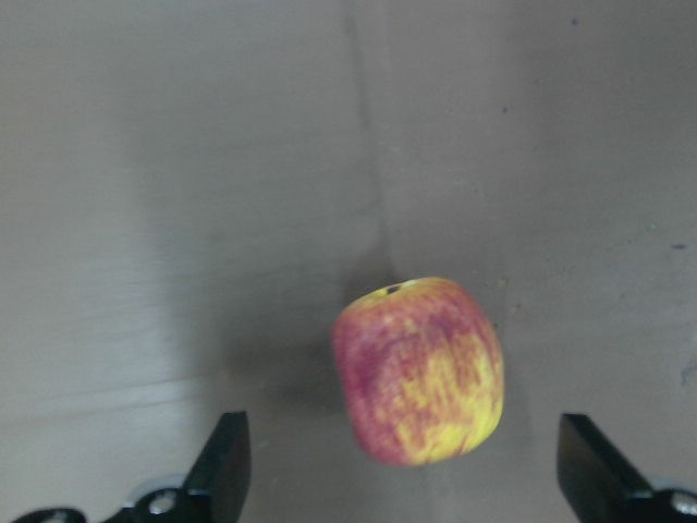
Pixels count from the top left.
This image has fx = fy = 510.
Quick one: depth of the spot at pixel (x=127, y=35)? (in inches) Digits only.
9.2
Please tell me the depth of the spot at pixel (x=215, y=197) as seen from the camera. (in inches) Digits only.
9.6
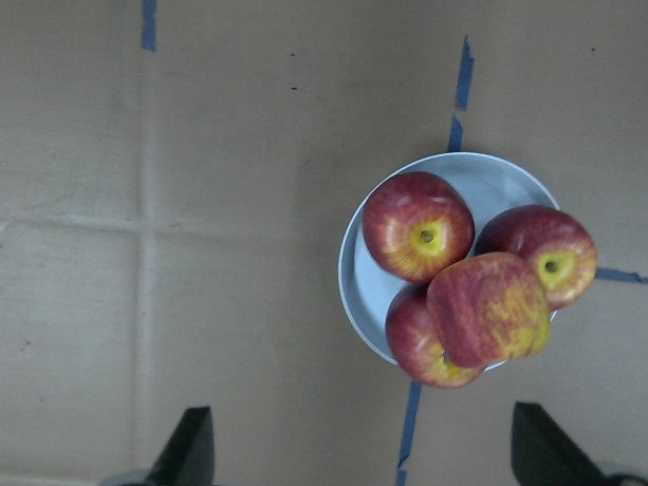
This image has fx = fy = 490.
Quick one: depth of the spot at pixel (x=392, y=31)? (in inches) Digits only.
14.2
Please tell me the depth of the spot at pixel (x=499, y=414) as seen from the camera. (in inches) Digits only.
17.2
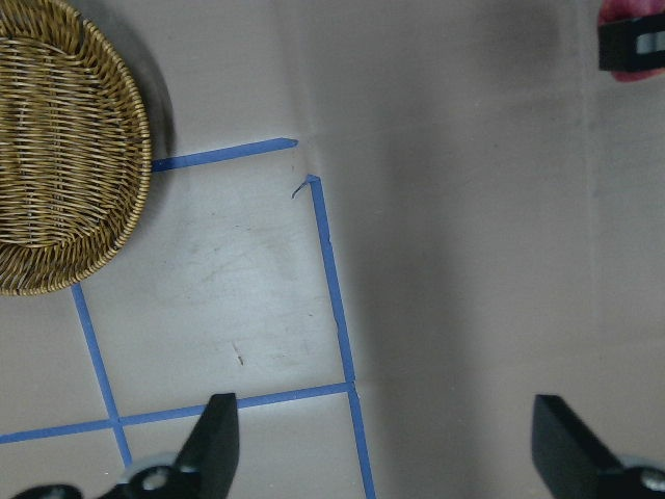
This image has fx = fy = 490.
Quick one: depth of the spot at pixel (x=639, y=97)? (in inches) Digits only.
16.2
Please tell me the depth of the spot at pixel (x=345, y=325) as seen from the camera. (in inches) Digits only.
18.1
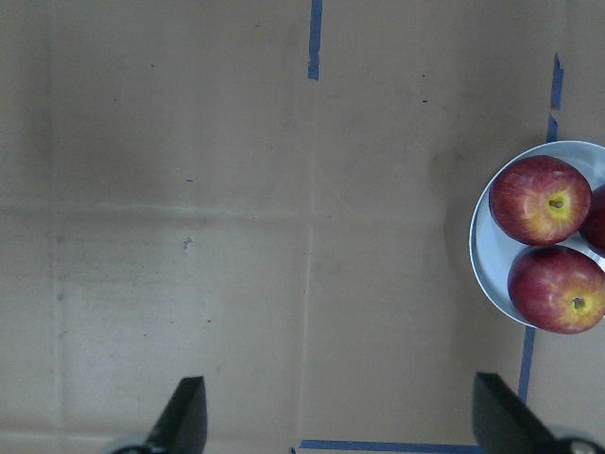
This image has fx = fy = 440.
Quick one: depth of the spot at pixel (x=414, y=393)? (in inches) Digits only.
18.0
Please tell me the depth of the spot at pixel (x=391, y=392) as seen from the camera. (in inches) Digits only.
17.9
